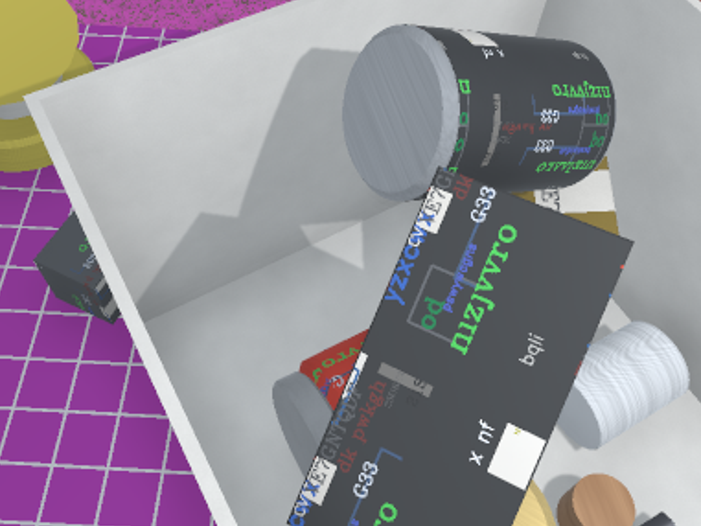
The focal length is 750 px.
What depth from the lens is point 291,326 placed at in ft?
1.635

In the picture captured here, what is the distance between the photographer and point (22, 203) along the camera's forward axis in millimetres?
542

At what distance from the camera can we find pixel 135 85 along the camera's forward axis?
0.328m

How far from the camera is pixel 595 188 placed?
40.1 centimetres

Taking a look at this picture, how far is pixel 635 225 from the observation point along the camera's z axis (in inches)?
18.18

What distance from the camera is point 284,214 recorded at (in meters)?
0.479

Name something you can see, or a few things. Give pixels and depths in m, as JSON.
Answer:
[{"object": "can", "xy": [475, 111], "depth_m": 0.289}, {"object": "cylinder", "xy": [622, 383], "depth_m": 0.433}]

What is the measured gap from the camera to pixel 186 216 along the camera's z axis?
1.396 feet

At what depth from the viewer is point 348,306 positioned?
0.508 meters
